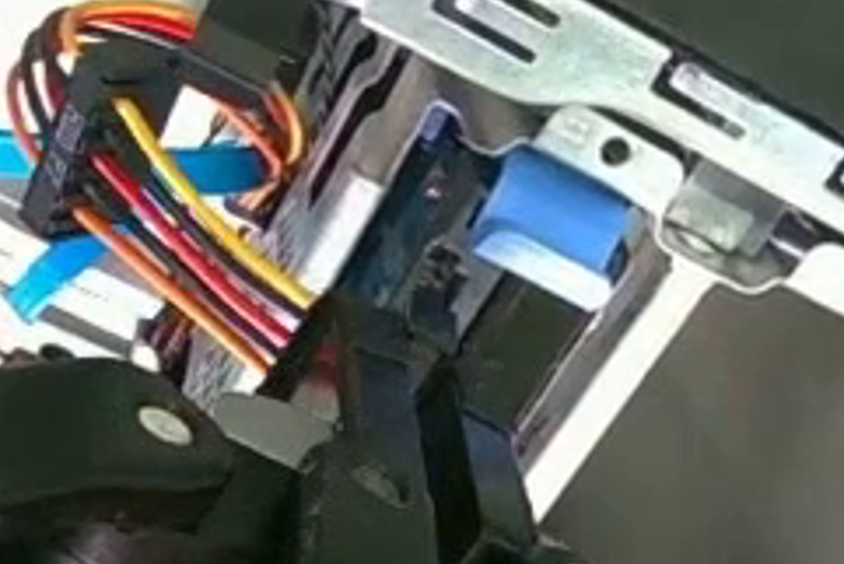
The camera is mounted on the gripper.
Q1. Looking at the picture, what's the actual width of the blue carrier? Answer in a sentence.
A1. The blue carrier is approximately 0.6 inches in width.

